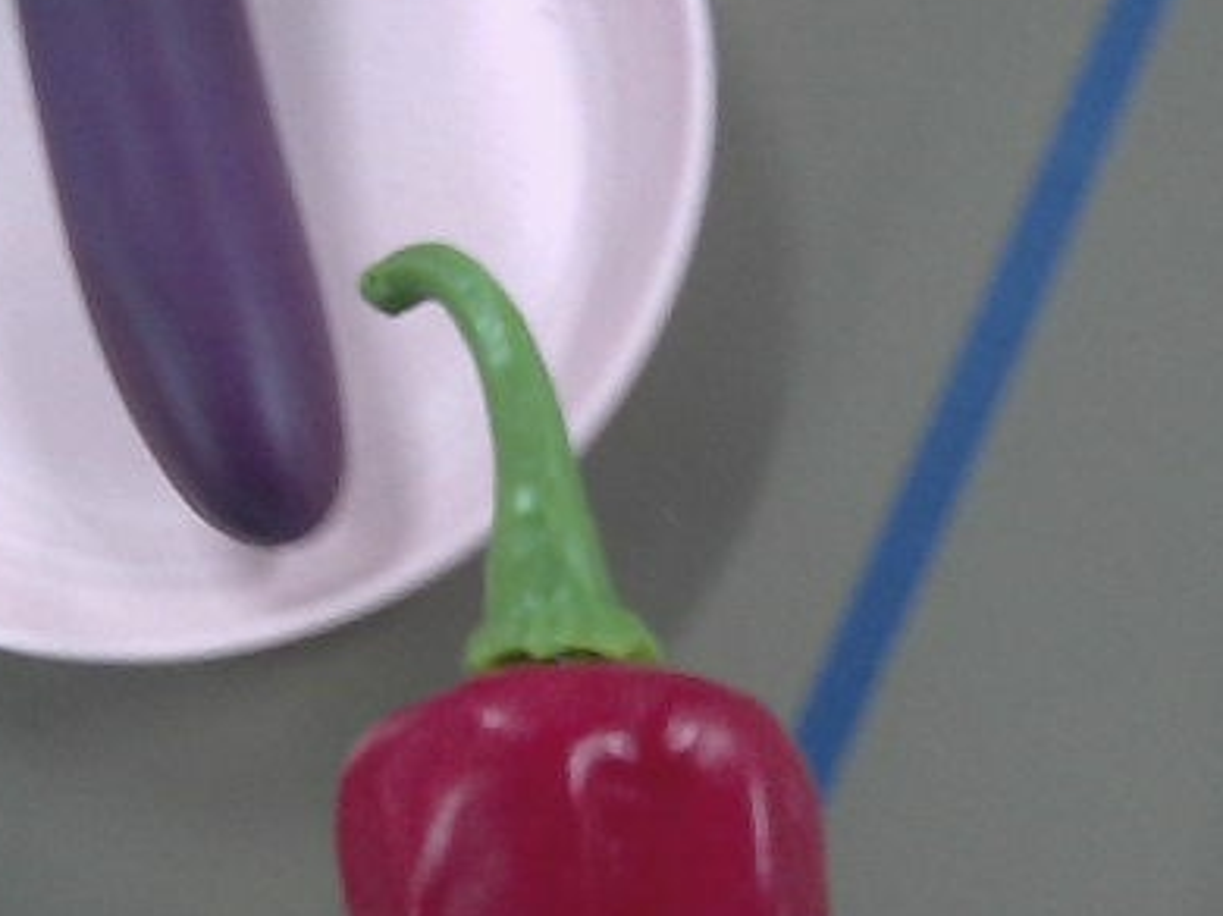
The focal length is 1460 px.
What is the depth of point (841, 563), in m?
0.26
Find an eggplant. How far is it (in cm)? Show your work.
Position in the image: (186, 239)
Opposite edges: (58, 190), (277, 137)
Size in the image = sqrt((277 - 58)^2 + (190 - 137)^2) = 225 px
True size: about 3.9 cm
Depth = focal length * true size / size in the image = 1460 * 3.9 / 225 = 25.3 cm
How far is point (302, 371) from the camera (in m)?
0.25
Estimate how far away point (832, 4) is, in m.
0.28
